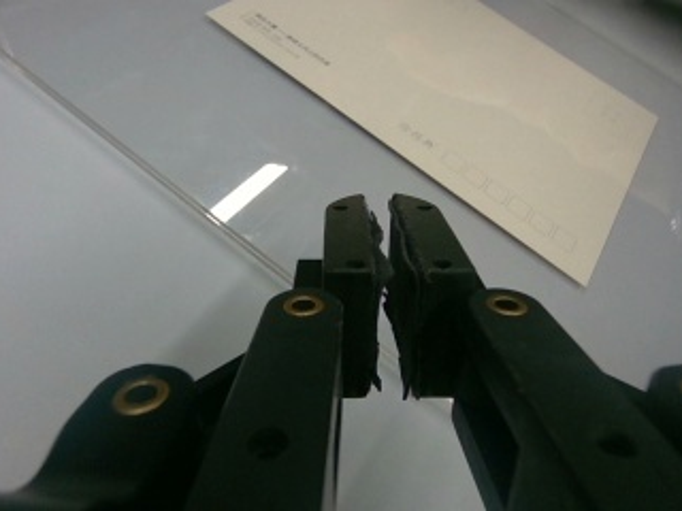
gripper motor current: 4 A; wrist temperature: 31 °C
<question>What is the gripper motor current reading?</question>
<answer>The gripper motor current is 4 A.</answer>
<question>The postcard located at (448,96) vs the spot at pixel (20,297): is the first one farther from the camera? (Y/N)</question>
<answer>Y.</answer>
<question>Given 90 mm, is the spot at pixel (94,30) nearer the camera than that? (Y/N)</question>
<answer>N.</answer>
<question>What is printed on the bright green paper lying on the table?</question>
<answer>The paper is cream or beige rather than bright green, and it has faint printed text and a row of small boxes.</answer>
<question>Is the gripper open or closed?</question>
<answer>The gripper is nearly closed, with only a narrow gap between its fingertips.</answer>
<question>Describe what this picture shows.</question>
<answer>A black two-fingered gripper with brass-coloured rings at its joints is over a pale surface with a clear sheet on it, and a cream envelope or card with faint printing lies beyond the fingertips.</answer>
